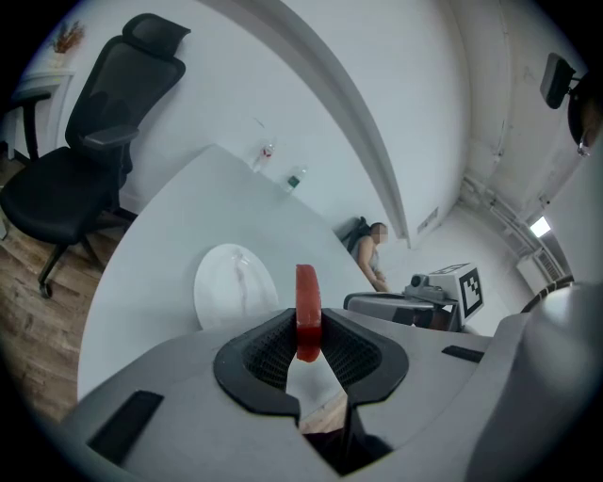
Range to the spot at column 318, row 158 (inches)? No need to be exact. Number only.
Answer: 35
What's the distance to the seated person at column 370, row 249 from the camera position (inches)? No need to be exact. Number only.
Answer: 50
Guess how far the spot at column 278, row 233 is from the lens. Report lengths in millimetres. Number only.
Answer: 413
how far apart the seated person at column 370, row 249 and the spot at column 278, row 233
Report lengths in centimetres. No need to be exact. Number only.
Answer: 111
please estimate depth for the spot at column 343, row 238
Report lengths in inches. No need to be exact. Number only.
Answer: 56
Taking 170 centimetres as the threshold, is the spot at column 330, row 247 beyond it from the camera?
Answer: Nope
